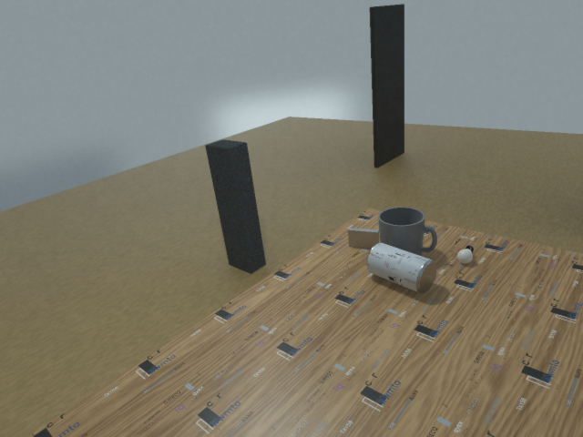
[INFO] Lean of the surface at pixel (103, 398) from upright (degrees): 90°
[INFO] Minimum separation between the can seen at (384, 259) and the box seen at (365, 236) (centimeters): 7.0 centimetres
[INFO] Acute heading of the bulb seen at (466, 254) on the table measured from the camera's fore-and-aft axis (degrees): 39°
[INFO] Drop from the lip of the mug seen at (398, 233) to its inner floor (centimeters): 8.7 centimetres
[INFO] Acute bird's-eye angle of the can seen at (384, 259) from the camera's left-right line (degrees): 48°
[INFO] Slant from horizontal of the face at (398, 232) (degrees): 88°
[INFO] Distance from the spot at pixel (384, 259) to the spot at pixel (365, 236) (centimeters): 15.1 centimetres
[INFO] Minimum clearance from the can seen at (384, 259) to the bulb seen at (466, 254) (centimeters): 9.0 centimetres
